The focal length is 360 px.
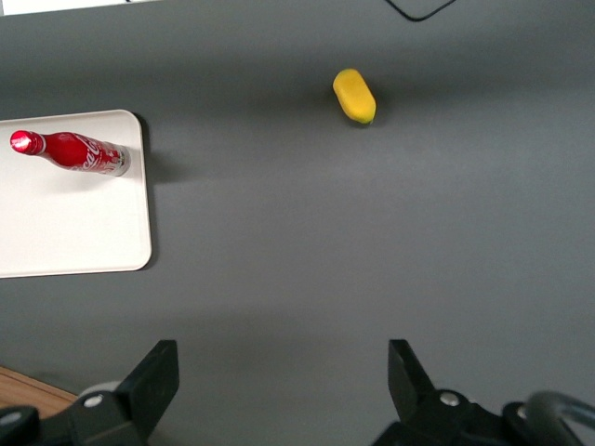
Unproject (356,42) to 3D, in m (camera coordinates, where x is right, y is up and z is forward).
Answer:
(0.087, 0.289, 0.568)

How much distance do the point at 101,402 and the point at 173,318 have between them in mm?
545

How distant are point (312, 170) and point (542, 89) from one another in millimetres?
380

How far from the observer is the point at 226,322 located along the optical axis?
0.60 m

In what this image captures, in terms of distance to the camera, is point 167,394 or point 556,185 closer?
point 167,394

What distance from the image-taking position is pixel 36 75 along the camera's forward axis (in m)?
0.60

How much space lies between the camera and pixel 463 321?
0.58 m

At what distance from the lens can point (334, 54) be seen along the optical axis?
0.57 meters

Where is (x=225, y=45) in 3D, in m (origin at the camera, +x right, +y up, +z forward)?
(-0.125, 0.290, 0.581)

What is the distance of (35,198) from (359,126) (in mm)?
564

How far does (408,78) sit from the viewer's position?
0.57m

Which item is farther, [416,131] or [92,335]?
[92,335]

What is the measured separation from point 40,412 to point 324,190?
1.926ft

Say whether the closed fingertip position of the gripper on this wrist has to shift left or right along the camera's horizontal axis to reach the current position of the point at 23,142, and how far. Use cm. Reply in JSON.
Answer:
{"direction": "left", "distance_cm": 31.9}

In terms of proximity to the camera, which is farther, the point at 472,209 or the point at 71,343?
the point at 71,343

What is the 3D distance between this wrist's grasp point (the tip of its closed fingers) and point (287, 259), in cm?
43.6

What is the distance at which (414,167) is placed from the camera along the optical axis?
571 millimetres

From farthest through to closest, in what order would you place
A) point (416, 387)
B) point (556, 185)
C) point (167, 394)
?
point (556, 185) > point (167, 394) > point (416, 387)

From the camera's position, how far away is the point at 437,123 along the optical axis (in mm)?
566

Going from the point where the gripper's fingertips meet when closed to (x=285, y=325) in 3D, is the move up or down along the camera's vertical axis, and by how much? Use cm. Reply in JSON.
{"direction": "down", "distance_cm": 11.7}

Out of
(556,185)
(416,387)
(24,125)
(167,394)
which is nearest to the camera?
(416,387)

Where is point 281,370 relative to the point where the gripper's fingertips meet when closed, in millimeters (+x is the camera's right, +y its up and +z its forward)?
(-25, -193, 444)

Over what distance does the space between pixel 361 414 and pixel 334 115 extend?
496 mm

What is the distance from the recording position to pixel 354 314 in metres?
0.59

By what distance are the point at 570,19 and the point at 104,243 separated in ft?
2.72

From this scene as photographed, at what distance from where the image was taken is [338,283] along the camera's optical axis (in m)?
0.59

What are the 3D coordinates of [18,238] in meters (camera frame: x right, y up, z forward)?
(-0.494, -0.026, 0.618)
